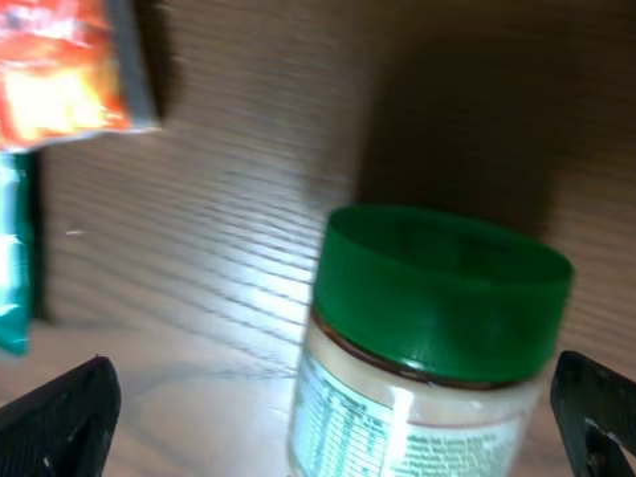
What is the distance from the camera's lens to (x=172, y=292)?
0.588 feet

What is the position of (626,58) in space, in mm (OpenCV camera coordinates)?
(92, -53, 124)

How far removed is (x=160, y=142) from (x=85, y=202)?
0.144ft

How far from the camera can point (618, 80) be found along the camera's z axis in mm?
126

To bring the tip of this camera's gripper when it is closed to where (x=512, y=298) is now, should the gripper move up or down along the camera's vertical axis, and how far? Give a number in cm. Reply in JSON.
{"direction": "up", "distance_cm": 2.1}

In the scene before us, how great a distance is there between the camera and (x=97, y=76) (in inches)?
5.09

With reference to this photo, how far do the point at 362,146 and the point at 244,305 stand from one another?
78 millimetres

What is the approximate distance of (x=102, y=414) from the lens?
0.091 meters

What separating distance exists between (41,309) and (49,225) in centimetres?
4.1

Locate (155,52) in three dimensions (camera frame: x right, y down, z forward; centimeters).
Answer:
(-5.8, -6.6, 15.3)

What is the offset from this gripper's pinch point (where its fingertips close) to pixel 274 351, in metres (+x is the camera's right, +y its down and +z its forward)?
(-0.019, 0.012, 0.082)

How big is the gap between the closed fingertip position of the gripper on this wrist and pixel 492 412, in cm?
3.8

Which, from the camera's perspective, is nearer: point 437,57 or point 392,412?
point 392,412

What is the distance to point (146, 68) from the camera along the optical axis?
6.11 inches

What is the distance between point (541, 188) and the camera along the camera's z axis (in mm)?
139

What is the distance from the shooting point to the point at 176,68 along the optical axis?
0.153 meters

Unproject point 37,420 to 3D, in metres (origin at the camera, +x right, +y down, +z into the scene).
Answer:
(-0.047, 0.031, 0.073)

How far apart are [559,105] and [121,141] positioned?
0.507ft

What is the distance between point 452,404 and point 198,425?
0.460ft

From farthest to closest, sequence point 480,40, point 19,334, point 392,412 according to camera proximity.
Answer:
point 19,334 → point 480,40 → point 392,412

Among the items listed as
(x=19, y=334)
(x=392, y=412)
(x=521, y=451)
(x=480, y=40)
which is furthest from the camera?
(x=19, y=334)

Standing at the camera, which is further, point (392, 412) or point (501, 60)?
point (501, 60)

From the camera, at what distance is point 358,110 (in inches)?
5.68

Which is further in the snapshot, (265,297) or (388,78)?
(265,297)

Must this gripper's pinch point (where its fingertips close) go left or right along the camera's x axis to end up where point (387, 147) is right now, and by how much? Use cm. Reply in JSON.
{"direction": "right", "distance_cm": 2.2}

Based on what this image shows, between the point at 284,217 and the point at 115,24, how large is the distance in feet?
0.269

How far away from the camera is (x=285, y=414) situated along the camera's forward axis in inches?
7.24
